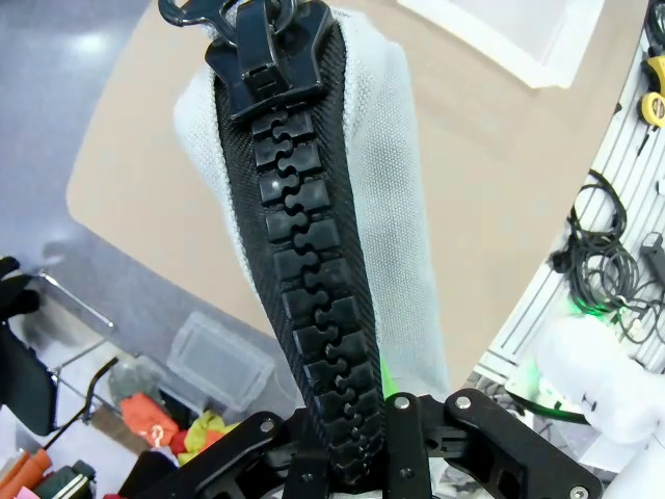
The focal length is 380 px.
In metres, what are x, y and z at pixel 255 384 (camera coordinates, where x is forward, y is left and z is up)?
(1.510, 0.338, -0.543)

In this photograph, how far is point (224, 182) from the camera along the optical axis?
0.080m

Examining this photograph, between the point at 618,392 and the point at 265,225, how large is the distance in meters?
0.547

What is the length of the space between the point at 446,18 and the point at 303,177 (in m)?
0.373

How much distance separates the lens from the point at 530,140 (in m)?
0.398

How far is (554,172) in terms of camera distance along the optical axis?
0.406 meters

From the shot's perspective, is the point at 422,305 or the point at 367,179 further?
the point at 422,305

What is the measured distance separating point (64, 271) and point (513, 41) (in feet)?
6.033

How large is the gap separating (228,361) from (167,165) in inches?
48.61

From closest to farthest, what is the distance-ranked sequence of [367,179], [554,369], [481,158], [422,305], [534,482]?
[534,482] → [367,179] → [422,305] → [481,158] → [554,369]

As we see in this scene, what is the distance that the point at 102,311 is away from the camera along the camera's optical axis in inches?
57.75

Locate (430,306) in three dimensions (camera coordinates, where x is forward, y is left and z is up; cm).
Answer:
(13.3, -3.5, -1.8)

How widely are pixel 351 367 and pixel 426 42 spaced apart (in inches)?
16.26

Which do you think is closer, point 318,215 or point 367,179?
point 318,215

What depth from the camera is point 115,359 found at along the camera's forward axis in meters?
1.496

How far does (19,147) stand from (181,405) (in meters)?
1.432

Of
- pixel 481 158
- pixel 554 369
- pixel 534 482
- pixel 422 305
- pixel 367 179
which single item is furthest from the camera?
pixel 554 369

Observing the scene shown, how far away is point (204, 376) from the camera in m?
1.512

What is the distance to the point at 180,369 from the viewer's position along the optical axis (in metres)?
1.507

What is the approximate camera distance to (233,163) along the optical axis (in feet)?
0.258

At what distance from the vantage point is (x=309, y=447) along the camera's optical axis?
0.088 metres

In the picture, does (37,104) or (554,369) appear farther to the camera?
(37,104)

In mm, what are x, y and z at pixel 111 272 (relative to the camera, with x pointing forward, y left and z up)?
(1425, 958, -74)
